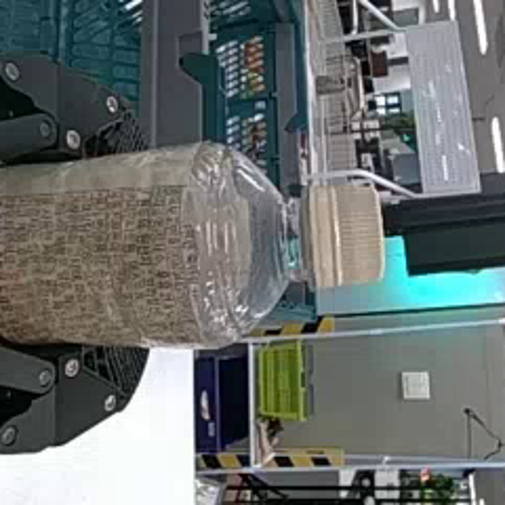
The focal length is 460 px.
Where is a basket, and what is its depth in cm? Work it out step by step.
Location: (285, 362)
Edge pixels: (285, 344), (285, 419)
Size in pixels = 419 - 344 = 75 px
Actual size ≈ 31.7 cm
Distance from the camera = focal length · actual size / size in pixels = 460 · 31.7 / 75 = 194.4 cm
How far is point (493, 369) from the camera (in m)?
2.091
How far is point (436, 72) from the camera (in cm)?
167.7
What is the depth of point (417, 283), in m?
2.245
